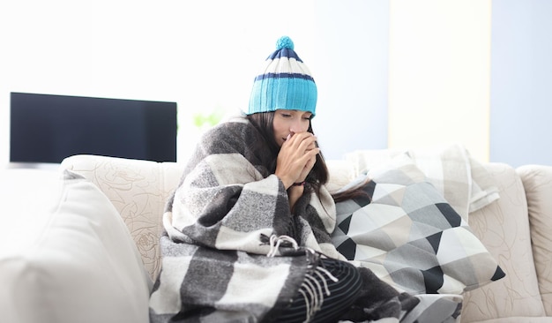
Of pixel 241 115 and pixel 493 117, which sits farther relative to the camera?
pixel 493 117

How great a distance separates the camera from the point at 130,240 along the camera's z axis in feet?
4.00

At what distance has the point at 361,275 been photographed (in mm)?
1393

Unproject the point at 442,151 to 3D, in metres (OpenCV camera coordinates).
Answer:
(0.59, -0.04, 2.00)

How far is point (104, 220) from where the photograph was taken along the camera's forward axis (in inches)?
43.8

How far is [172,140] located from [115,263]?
1.58 m

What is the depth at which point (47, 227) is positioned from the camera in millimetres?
942

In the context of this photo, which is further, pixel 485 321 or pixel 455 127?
pixel 455 127

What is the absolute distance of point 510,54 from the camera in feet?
9.83

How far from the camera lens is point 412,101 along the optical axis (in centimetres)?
366

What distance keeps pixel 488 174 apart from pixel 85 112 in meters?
1.67

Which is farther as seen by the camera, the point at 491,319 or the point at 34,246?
the point at 491,319

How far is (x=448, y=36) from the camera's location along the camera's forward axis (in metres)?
3.39

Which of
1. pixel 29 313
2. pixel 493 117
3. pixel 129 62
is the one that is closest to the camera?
pixel 29 313

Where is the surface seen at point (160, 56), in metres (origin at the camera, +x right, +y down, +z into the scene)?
(-0.77, -0.71, 3.78)

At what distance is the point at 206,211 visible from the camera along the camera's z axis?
1342 mm

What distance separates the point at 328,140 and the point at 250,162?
7.43 feet

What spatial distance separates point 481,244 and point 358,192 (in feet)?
1.31

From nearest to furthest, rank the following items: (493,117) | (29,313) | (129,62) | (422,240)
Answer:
(29,313), (422,240), (493,117), (129,62)

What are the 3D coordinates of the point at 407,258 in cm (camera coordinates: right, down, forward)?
(39, 29, 166)

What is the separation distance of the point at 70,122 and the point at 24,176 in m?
1.24

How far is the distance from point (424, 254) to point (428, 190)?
0.81ft

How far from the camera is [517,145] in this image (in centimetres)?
296
